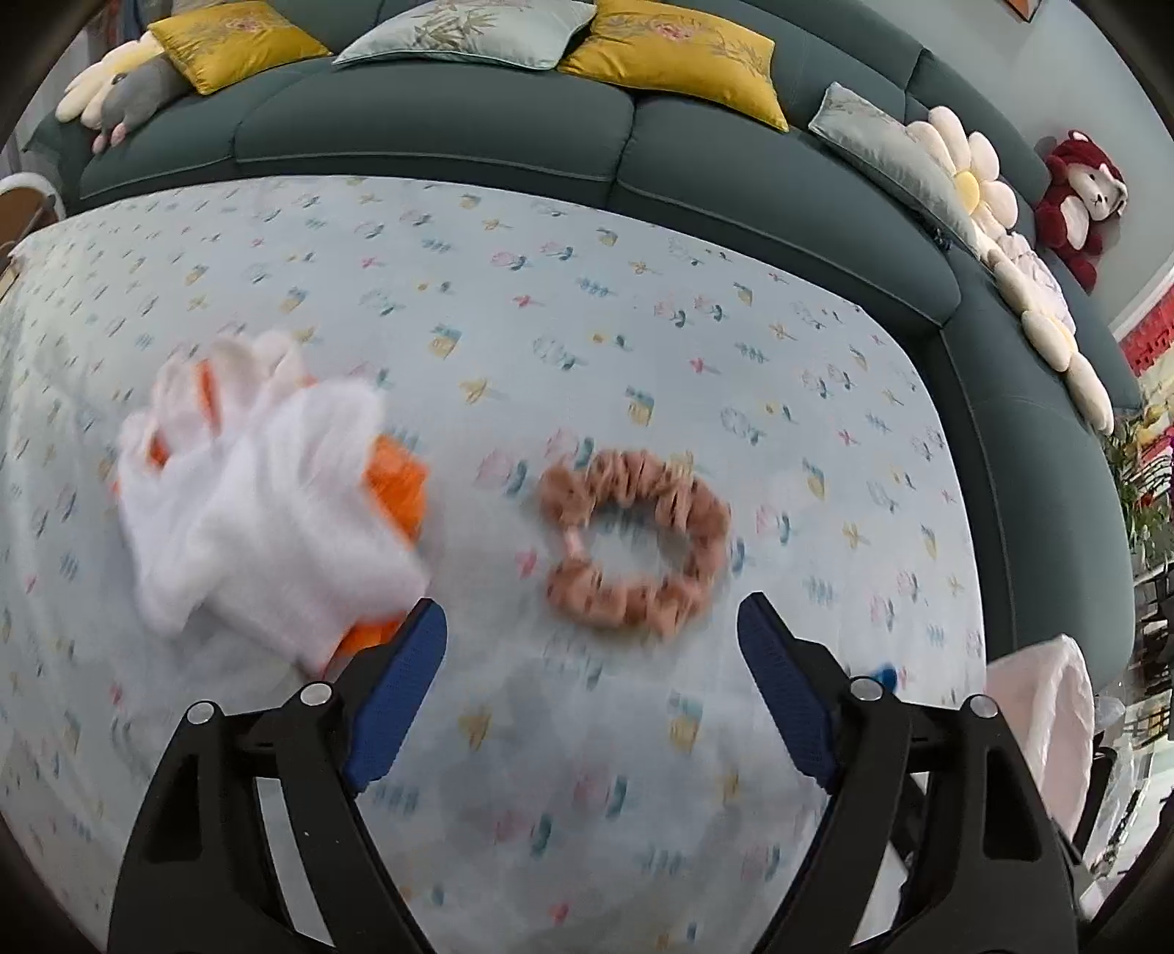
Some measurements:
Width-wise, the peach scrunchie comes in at 0.063 m.
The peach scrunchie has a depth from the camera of 0.171 m.
